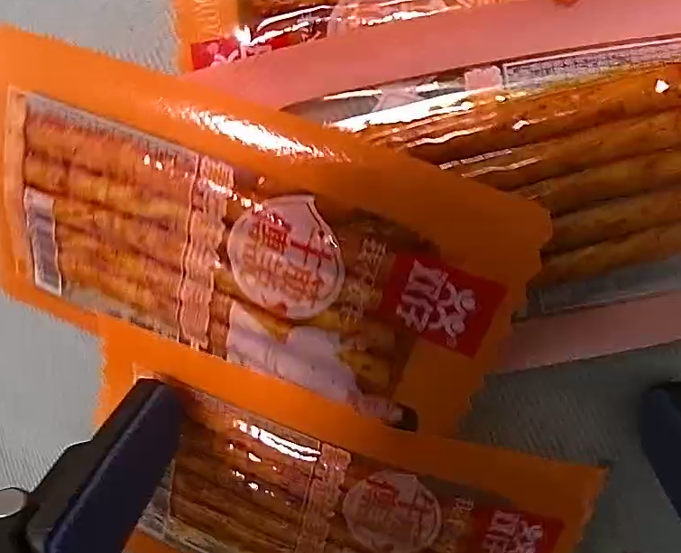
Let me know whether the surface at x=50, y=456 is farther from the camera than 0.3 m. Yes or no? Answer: no
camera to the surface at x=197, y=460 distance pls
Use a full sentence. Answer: The range from the camera to the surface at x=197, y=460 is 0.123 m.
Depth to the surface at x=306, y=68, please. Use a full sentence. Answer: The range from the camera to the surface at x=306, y=68 is 0.107 m.
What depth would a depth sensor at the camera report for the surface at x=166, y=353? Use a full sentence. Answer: In this image, the depth of the surface at x=166, y=353 is roughly 0.118 m.
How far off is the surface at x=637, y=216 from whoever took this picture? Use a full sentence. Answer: The camera is separated from the surface at x=637, y=216 by 0.099 m.
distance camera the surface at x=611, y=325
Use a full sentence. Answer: The surface at x=611, y=325 appears at a camera distance of 0.107 m.
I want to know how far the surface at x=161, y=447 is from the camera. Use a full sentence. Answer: The surface at x=161, y=447 lies at roughly 0.111 m from the camera.
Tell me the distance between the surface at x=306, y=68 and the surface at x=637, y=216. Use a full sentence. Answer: The direct distance between the surface at x=306, y=68 and the surface at x=637, y=216 works out to 0.072 m.
